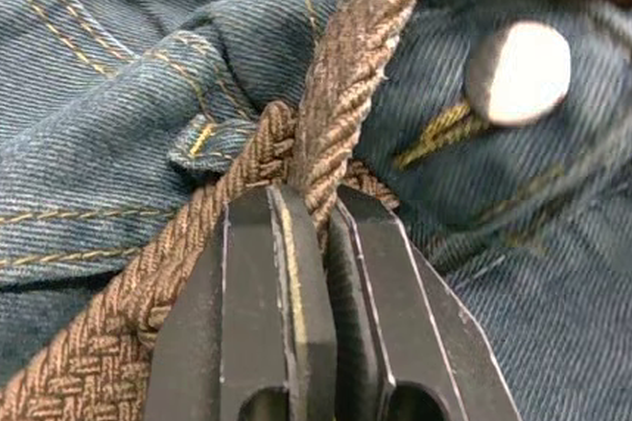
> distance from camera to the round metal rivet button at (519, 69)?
approx. 9.1cm
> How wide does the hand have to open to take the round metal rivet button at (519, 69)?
approx. 1.7cm
